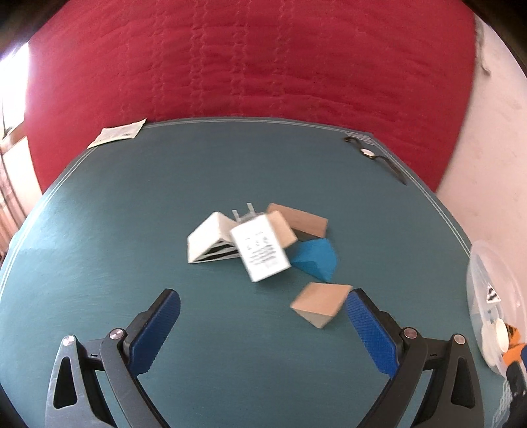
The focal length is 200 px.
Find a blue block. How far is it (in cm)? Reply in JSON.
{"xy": [316, 258], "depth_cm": 15.6}
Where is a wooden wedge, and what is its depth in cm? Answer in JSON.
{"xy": [321, 306], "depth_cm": 12.8}
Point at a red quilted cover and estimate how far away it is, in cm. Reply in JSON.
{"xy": [247, 59], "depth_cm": 35.1}
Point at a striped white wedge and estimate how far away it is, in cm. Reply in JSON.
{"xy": [211, 242], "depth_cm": 15.3}
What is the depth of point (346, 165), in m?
0.317
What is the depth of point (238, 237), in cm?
14.5
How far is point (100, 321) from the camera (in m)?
0.111
